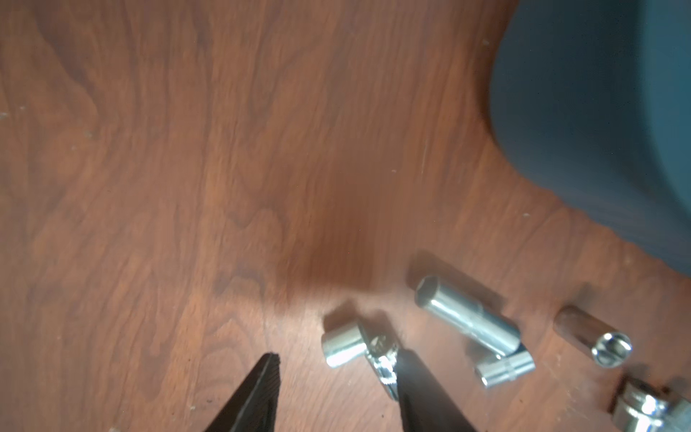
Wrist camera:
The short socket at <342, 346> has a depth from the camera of 11 centimeters.
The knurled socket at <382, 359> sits 11 centimeters from the camera.
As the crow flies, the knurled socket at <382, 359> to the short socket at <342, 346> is 2 centimeters.
